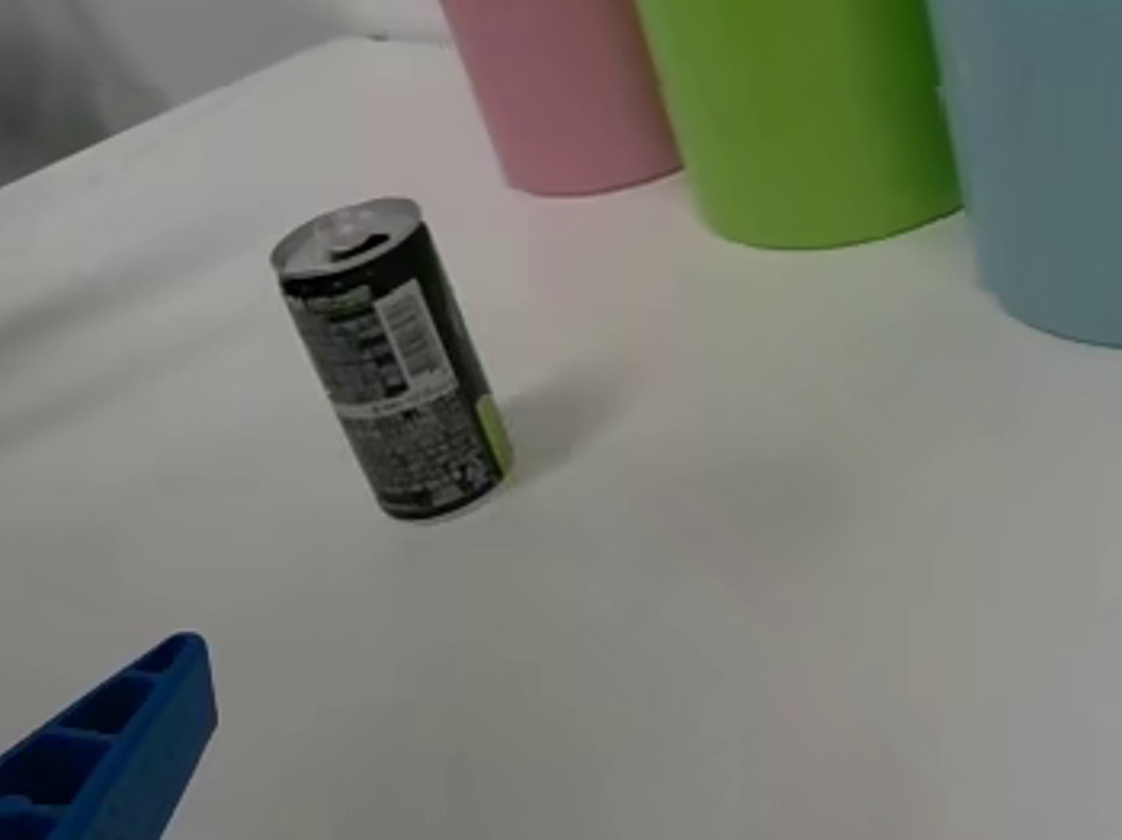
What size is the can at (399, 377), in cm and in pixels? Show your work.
Physical span ≈ 11.2 cm
Edges: (335, 209), (451, 511)
Apparent span = sqrt((451 - 335)^2 + (511 - 209)^2) = 324 px
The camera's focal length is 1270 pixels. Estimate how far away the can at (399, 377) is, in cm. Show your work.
Distance = focal length * physical span / apparent span = 1270 * 11.2 / 324 = 43.9 cm
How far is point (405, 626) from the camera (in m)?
0.396
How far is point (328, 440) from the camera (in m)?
0.509
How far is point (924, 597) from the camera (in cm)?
34.9
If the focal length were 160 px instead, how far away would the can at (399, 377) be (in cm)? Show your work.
Distance = focal length * physical span / apparent span = 160 * 11.2 / 324 = 5.5 cm
